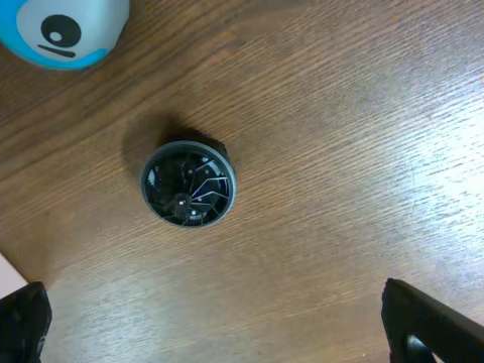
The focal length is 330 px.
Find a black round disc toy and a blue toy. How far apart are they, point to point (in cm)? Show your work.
Black round disc toy: pixel (188, 180), depth ~ 17.3 cm
Blue toy: pixel (61, 33), depth ~ 12.2 cm
Gap in the image plane ~ 7.1 cm
Depth gap = 17.3 - 12.2 = 5.1 cm
Total distance = sqrt(gap in the image plane**2 + depth gap**2) = sqrt(7.1**2 + 5.1**2) = 8.7 cm
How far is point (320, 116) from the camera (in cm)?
17.6
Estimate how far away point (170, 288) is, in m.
0.24
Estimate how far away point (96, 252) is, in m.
0.23
